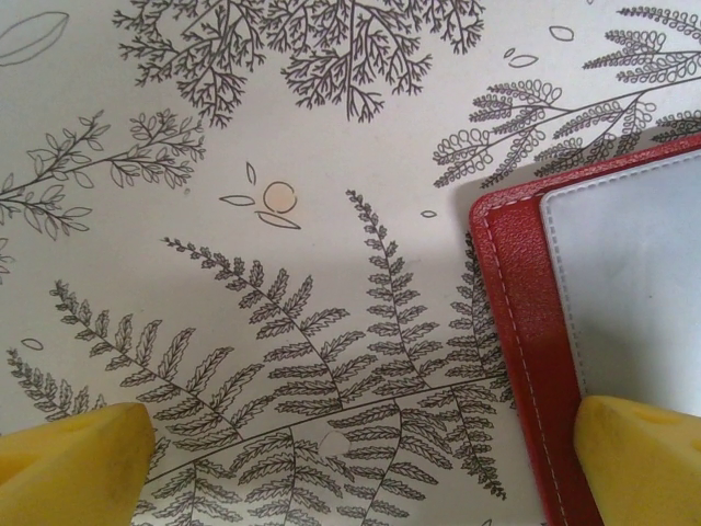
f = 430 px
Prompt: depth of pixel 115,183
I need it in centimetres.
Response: about 9.7 centimetres

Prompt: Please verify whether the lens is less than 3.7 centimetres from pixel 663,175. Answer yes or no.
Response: no

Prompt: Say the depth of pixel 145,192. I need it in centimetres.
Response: about 9.7 centimetres

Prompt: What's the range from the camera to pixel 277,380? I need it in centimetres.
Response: about 9.8 centimetres

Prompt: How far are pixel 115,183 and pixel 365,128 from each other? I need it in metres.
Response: about 0.059 metres

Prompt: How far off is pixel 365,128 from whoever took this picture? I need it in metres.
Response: about 0.095 metres

